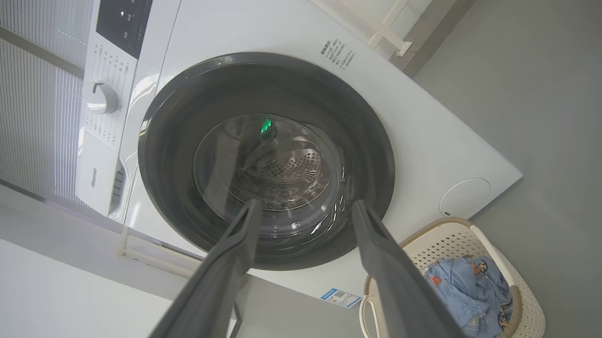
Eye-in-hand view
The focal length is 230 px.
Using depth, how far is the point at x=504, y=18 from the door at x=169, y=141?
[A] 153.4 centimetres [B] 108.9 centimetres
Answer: B
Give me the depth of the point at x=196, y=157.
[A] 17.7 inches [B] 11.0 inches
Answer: A
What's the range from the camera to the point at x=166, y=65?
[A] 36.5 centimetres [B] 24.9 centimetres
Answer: A
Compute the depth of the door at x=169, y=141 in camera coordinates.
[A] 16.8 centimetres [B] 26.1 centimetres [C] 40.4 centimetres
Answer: C
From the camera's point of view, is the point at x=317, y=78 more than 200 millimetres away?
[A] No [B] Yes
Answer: B
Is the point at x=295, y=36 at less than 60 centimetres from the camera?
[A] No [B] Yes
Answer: B
